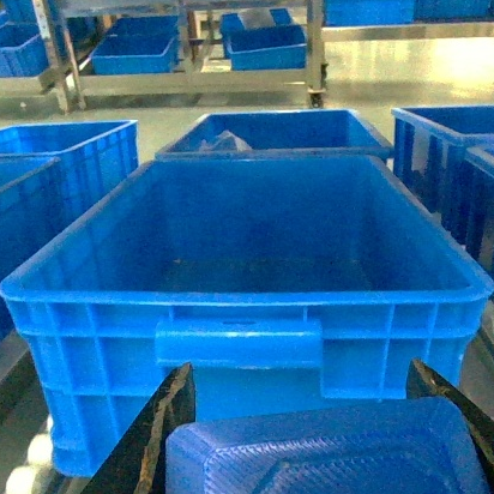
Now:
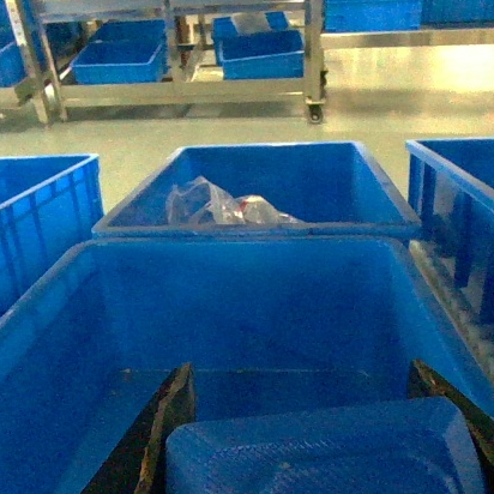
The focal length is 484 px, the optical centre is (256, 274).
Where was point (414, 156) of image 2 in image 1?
[397, 119]
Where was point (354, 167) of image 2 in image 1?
[348, 125]
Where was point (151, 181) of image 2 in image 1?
[188, 133]
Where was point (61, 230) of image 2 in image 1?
[112, 176]
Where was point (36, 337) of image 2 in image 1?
[132, 207]
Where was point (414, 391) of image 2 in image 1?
on the gripper
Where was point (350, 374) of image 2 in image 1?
[343, 260]
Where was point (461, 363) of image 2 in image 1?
[405, 197]
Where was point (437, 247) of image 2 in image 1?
[414, 190]
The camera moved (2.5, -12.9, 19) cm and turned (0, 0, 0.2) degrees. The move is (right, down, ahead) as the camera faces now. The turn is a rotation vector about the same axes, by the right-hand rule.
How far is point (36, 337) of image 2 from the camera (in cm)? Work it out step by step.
Match in image 1: (132, 207)
Lens distortion: small
With the camera's turn undone = (132, 207) rotated by (0, 0, -0.2) degrees = (132, 207)
Shift in y = 207 - 337 = -130 px
Pixels from centre = 207 - 274 = -67 px
Depth = (focal length * move down - pixels from centre * move ahead) / shift = (484 * (-12.9) - (-67) * 19) / (-130) = (-6243.6 - (-1273)) / (-130) = -4970.6 / (-130) = 38.2 cm
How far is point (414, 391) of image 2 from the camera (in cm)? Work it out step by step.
Match in image 1: it moves with the camera, so can't triangulate
Depth ≈ 10.0 cm
